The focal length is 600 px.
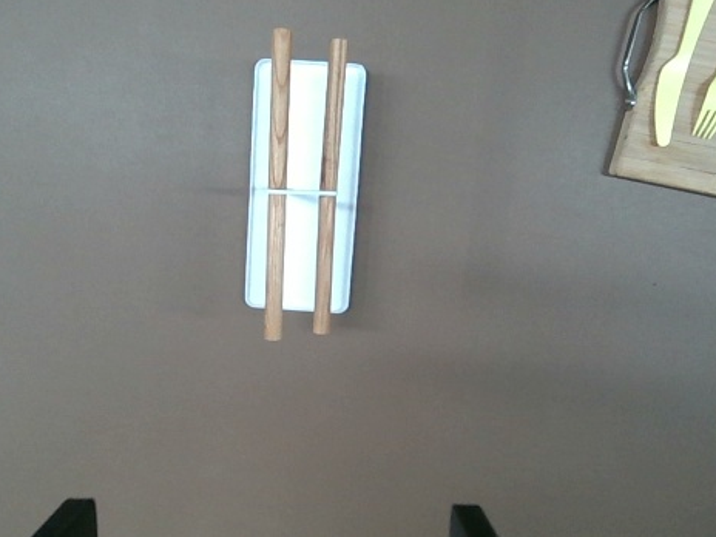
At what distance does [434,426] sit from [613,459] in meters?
0.20

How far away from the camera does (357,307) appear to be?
0.62 metres

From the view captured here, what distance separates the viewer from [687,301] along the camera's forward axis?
634 millimetres

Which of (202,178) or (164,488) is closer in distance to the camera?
(202,178)

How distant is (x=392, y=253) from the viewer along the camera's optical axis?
2.017ft

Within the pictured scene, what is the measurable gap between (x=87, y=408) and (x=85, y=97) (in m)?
0.32

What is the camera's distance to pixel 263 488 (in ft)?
2.11

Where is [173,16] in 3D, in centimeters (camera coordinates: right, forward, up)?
(-17.7, 57.4, 24.0)

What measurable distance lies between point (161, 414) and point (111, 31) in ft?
1.28

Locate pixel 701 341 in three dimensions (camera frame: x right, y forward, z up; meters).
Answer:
(0.355, 0.640, -0.077)

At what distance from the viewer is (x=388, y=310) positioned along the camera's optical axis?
24.51 inches

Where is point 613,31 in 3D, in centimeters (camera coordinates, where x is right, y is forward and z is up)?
(23.8, 59.5, 22.1)

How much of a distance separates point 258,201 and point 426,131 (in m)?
0.18

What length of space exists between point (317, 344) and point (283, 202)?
201 mm

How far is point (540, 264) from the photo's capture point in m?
0.62

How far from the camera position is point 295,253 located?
22.80 inches

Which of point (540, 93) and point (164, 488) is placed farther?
point (164, 488)

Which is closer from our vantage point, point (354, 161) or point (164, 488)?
point (354, 161)

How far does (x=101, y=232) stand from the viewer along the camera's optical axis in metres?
0.60

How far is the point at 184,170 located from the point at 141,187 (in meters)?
0.05

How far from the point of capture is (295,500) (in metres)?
0.65
